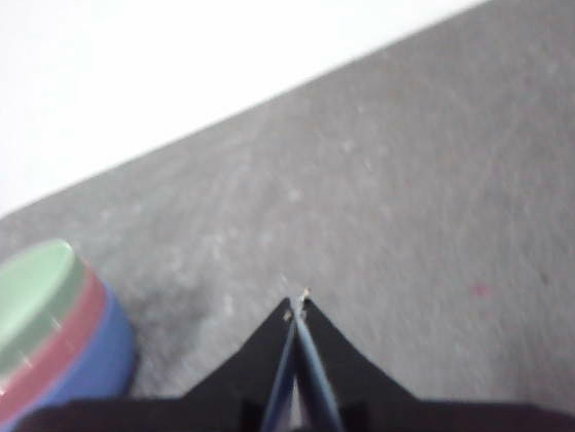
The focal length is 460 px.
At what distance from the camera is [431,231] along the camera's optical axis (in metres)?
0.349

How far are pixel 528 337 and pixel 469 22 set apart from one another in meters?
0.524

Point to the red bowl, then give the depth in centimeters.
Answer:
(36, 369), 29.0 centimeters

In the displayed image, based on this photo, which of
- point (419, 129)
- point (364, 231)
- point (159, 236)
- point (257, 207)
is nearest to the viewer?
point (364, 231)

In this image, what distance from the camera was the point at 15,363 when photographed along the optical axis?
28.3 centimetres

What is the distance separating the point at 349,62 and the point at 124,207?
416 mm

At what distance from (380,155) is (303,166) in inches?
3.84

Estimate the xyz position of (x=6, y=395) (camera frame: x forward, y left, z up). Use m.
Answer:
(0.282, 0.169, -0.108)

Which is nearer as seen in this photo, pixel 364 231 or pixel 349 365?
pixel 349 365

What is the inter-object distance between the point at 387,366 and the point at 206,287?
0.209 m

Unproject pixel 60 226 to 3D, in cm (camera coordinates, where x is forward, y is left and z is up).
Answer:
(77.7, 37.5, -1.8)

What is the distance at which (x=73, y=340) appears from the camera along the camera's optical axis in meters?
0.309

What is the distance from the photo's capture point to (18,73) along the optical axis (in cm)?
82.4

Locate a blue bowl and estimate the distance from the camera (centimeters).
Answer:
(104, 360), 32.7 centimeters

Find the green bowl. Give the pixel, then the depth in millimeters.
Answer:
[15, 308], 404 millimeters

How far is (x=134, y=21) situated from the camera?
749 millimetres

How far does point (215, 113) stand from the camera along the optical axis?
826 mm

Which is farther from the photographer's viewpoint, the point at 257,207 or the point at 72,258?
the point at 257,207

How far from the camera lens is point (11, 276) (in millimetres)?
395

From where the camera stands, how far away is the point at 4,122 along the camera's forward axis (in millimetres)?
886
